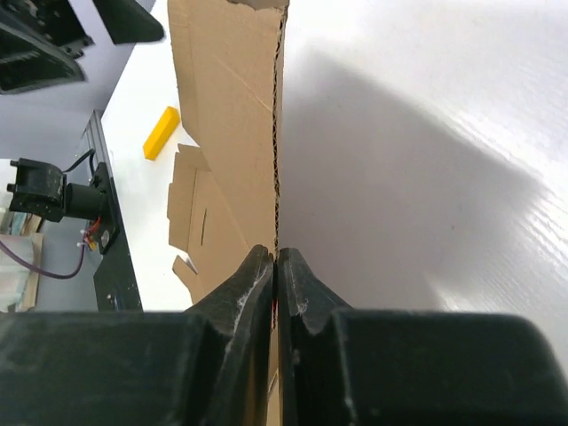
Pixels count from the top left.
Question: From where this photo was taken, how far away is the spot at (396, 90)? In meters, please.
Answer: The depth is 0.267 meters.

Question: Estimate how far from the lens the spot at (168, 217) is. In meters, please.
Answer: About 0.438 meters from the camera.

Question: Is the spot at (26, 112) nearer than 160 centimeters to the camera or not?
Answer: yes

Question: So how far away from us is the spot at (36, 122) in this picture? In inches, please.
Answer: 31.1 inches, roughly.

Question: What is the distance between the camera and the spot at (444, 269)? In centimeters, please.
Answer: Maybe 22.0 centimeters.

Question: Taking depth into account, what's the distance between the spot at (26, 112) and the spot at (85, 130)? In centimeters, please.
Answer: I get 12.0 centimeters.

